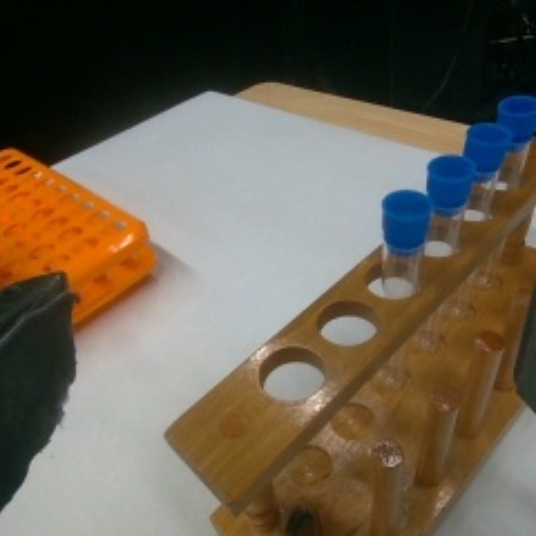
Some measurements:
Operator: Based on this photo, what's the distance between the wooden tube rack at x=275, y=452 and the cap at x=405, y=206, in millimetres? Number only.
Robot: 92
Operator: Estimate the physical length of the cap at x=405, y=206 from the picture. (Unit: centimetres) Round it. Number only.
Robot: 2
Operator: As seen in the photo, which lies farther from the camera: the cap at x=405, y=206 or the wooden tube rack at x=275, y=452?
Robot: cap
